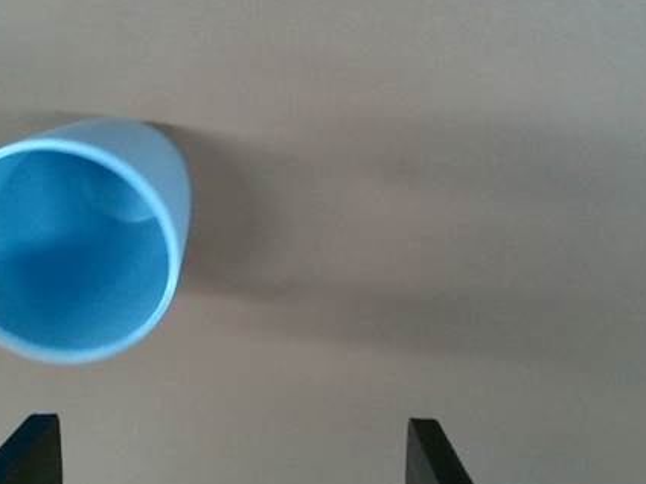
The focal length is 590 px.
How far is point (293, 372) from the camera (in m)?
0.328
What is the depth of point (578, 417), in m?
0.341
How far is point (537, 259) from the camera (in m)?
0.307
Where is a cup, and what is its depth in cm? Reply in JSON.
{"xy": [69, 242], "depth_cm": 26.6}
